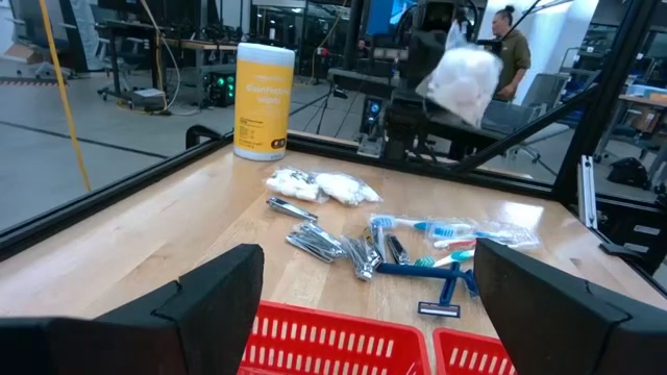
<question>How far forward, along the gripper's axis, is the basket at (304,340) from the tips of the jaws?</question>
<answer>0.099 m</answer>
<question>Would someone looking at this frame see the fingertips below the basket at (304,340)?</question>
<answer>no</answer>
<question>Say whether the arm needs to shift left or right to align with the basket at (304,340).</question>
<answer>left</answer>
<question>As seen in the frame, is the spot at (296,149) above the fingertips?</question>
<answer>yes</answer>
